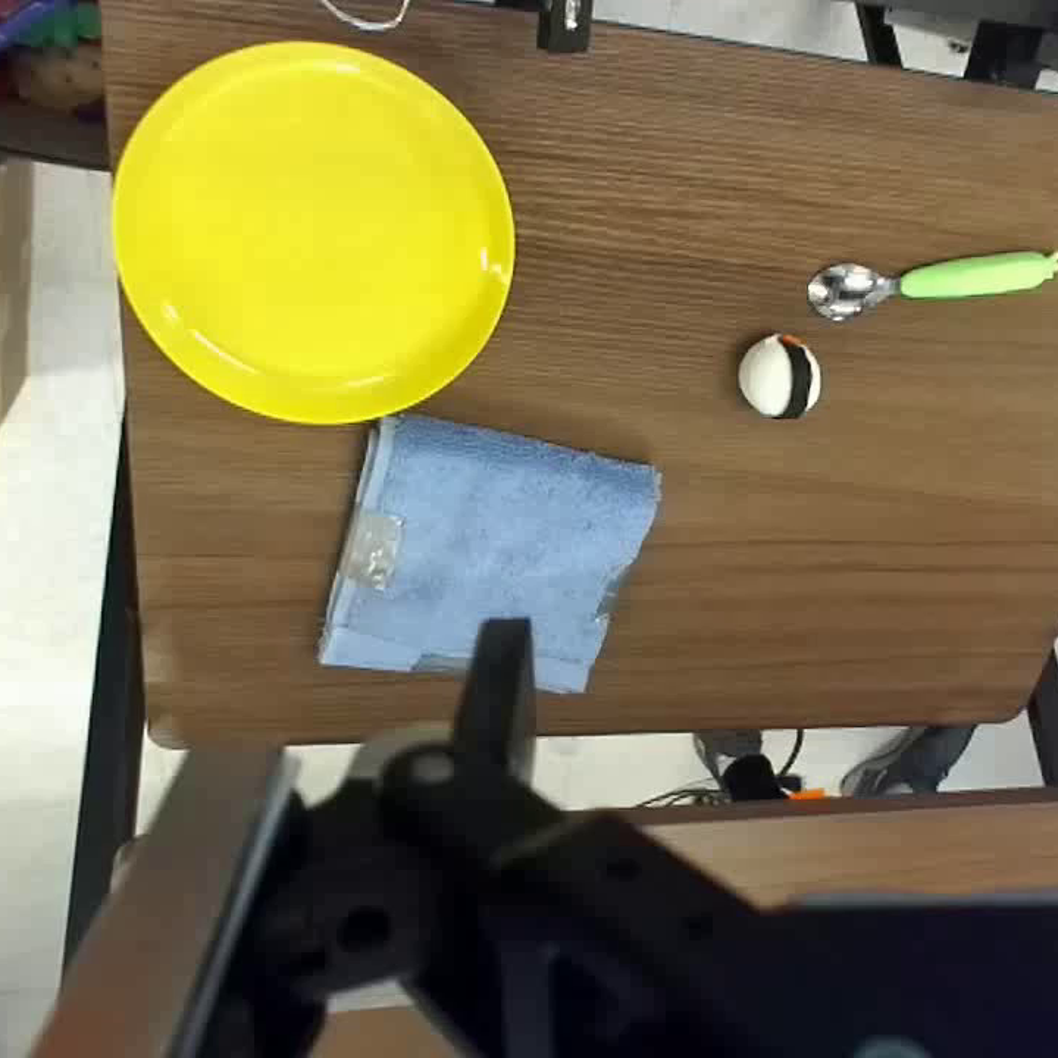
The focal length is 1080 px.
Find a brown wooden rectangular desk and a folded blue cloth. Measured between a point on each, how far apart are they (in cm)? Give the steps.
Brown wooden rectangular desk: at (936, 498), depth ≈ 68.8 cm
Folded blue cloth: at (503, 529), depth ≈ 60.0 cm
Gap in the image plane ≈ 26.6 cm
Depth gap = 68.8 - 60.0 = 8.8 cm
Total distance = √(gap in the image plane² + depth gap²) = √(26.6² + 8.8²) = 28.0 cm
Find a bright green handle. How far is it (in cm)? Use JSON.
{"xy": [936, 281], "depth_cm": 58.4}
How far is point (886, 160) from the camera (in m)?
0.556
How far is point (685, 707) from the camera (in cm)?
74.0
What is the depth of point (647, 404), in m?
0.607
